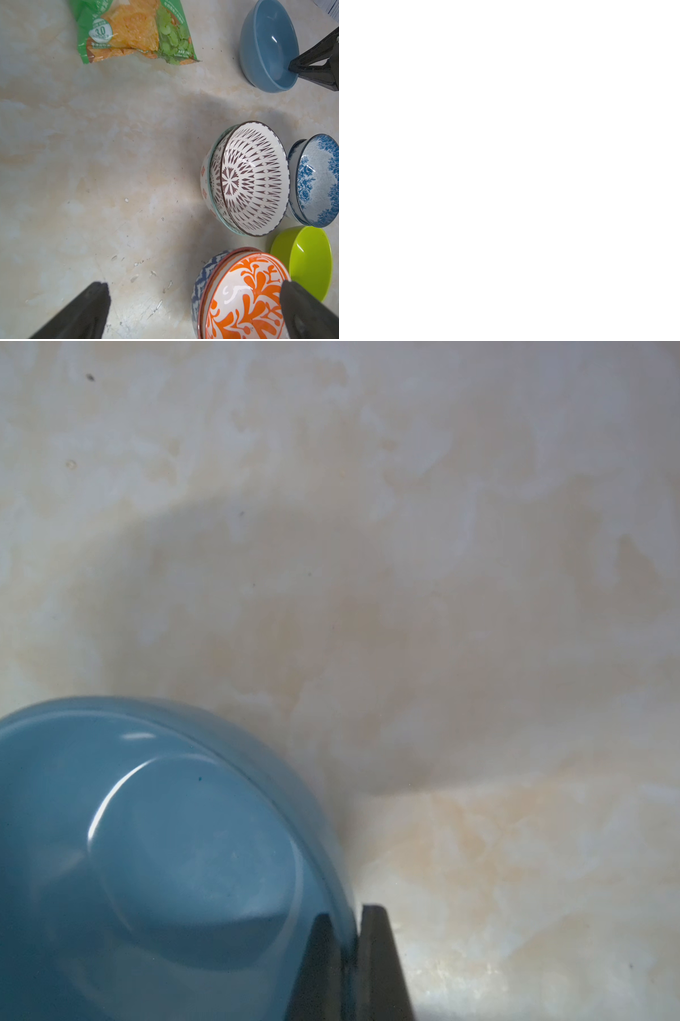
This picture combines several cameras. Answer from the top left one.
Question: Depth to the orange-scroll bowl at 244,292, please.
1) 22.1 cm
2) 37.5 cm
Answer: 1)

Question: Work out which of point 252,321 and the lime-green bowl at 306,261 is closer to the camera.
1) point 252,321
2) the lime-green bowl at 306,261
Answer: 1)

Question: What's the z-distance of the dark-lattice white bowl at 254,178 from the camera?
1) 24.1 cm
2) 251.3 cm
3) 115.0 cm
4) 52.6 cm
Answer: 1)

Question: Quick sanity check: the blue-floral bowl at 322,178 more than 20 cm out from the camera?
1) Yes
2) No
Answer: 1)

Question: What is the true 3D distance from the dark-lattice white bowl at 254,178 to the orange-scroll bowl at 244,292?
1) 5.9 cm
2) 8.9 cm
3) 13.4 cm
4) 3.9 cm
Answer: 3)

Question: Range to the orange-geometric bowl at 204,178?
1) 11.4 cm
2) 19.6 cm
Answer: 2)

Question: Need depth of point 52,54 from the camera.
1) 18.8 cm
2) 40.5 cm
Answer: 1)

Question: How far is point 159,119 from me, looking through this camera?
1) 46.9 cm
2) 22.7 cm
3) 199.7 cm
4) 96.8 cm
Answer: 2)

